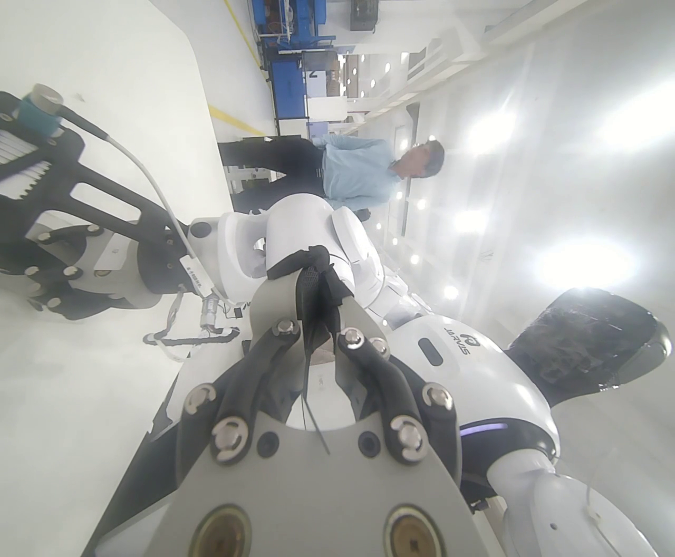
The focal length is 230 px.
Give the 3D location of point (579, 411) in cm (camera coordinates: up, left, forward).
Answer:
(-167.8, -318.6, 293.6)

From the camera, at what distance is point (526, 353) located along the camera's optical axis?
500mm

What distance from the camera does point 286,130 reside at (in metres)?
5.97

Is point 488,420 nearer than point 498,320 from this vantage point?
Yes

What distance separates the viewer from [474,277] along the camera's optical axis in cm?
479.5

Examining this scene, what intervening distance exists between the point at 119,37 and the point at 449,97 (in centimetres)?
625.2

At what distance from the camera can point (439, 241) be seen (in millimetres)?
5560

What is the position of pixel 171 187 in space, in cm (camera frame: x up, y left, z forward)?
(17.9, 30.7, 47.2)

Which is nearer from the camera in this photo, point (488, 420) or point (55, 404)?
point (55, 404)

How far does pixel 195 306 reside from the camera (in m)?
0.52

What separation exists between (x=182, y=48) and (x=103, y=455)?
2.678 ft

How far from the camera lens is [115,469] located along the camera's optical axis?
0.29 m

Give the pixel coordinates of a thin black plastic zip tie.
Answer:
(306, 377)

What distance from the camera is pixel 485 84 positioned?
4.13m

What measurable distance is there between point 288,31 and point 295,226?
6.01 metres

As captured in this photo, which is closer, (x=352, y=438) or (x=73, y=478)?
(x=352, y=438)

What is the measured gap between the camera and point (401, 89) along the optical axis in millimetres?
5622

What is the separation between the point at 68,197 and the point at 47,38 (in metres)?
0.31
